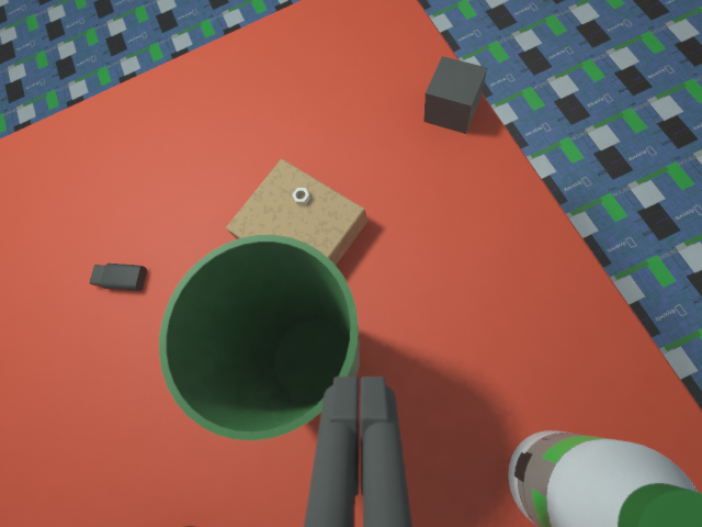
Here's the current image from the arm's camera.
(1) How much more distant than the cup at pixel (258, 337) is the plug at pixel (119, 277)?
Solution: approx. 0.051 m
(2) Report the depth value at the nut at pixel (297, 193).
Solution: approx. 0.291 m
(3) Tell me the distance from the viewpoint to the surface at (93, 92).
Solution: approx. 1.195 m
